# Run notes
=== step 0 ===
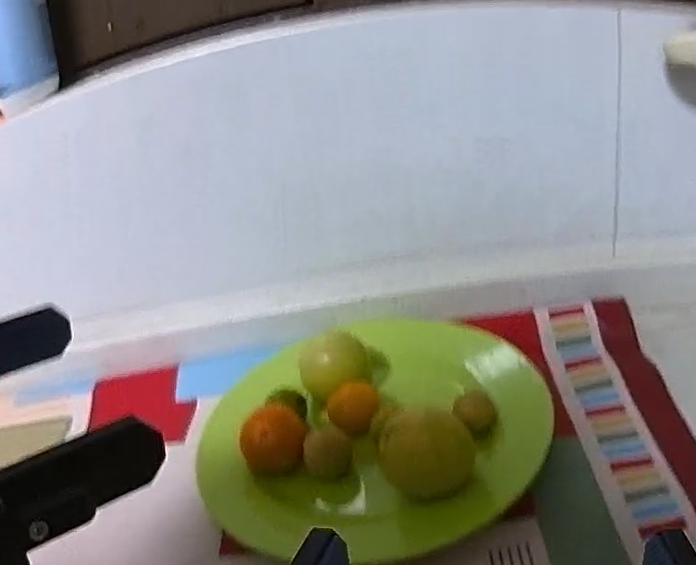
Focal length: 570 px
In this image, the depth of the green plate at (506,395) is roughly 13.2 in.
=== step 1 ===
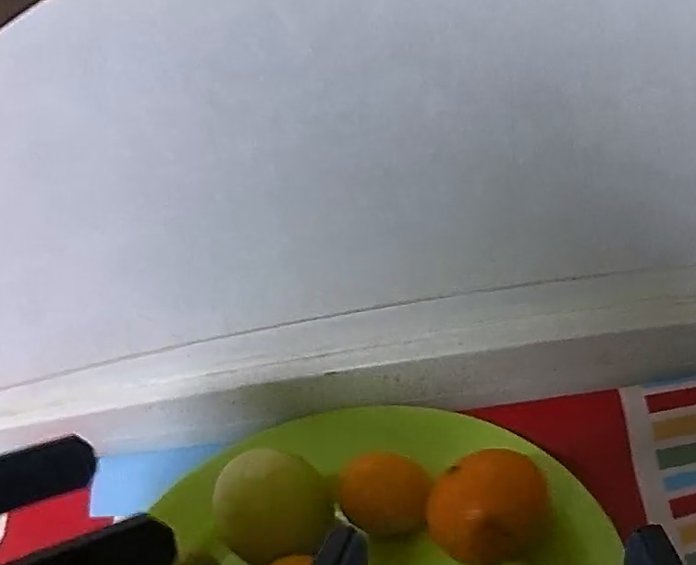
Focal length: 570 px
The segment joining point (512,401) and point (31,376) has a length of 11.2 in.
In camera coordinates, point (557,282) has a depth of 9.2 in.
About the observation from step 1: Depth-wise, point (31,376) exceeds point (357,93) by 4.1 in.
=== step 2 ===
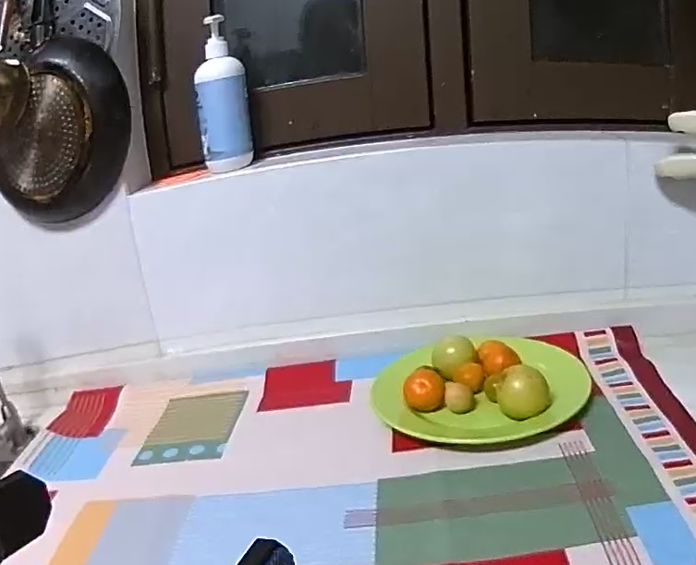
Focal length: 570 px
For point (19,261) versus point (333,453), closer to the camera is point (333,453).
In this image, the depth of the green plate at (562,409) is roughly 18.8 in.
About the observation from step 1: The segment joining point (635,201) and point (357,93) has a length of 4.7 in.
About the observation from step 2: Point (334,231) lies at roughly 25.7 in from the camera.
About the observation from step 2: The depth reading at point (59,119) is 23.2 in.
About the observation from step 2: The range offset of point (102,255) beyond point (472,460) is 9.0 in.
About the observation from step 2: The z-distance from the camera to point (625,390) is 20.4 in.
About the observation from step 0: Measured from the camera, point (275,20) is 16.6 in away.
